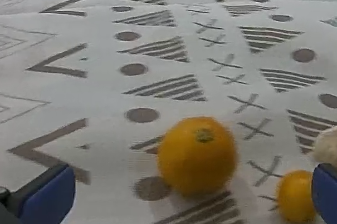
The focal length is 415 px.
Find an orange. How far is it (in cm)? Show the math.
Pixel: (197, 156)
Edge pixels: (157, 167), (235, 146)
Size in pixels = √((235 − 157)² + (167 − 146)²) = 81 px
Real size ≈ 3.8 cm
Depth = focal length × real size ÷ size in pixels = 415 × 3.8 ÷ 81 = 19.5 cm
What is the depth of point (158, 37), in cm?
30.9
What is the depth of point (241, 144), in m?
0.23
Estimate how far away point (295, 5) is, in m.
0.37
